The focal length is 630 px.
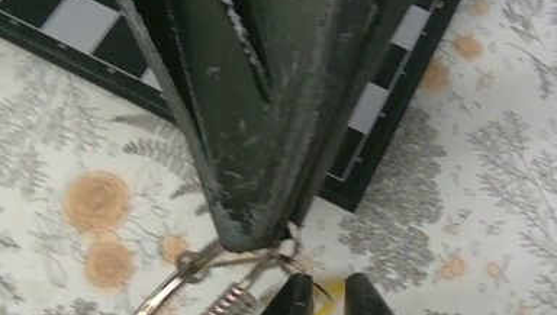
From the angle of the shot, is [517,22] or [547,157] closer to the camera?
[547,157]

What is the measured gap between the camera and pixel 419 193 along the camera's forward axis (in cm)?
40.7

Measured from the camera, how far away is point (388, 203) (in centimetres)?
40.3

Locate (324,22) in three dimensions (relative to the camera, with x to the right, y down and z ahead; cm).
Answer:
(1.0, -2.7, 13.0)

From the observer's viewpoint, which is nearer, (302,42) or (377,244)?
(302,42)

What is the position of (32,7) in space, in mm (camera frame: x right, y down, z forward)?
(-157, -95, 425)

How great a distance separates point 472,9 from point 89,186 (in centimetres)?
29.9

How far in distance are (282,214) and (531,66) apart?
0.37 metres

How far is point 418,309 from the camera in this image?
376 mm

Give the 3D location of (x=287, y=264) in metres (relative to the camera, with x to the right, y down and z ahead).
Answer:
(0.006, 0.066, 0.383)

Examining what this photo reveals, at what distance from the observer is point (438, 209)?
40.3cm

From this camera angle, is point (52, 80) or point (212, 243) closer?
point (212, 243)

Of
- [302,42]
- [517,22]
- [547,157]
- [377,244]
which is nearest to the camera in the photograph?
[302,42]

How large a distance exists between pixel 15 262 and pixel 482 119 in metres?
0.31

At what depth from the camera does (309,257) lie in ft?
1.27

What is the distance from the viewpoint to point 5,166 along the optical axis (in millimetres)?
403

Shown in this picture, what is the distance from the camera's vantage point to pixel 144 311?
1.203 ft

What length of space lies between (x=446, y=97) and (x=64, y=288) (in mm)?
277

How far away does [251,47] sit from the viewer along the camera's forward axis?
0.14 metres

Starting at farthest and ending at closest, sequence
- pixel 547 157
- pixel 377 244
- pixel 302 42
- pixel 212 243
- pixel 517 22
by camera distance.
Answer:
pixel 517 22 > pixel 547 157 > pixel 377 244 > pixel 212 243 > pixel 302 42

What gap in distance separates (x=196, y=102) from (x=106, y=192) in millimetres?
267

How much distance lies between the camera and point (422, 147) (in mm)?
420

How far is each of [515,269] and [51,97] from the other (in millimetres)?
320
